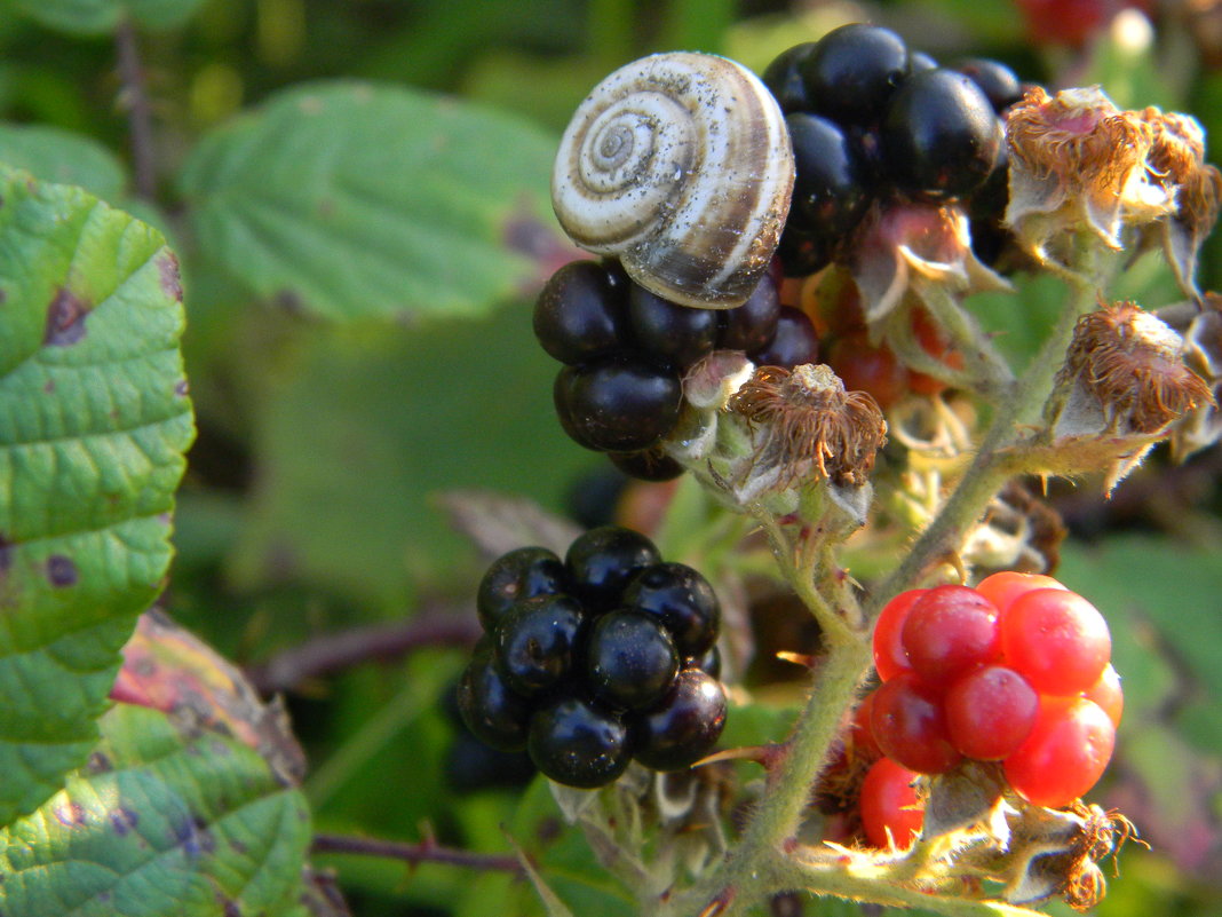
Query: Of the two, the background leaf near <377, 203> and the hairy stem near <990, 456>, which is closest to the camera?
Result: the hairy stem
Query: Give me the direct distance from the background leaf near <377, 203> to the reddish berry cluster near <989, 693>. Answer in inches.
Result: 3.6in
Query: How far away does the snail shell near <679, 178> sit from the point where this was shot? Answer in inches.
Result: 3.9in
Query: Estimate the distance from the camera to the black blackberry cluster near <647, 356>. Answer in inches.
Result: 4.0in
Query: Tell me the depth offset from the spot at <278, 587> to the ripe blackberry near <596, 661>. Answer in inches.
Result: -3.5in
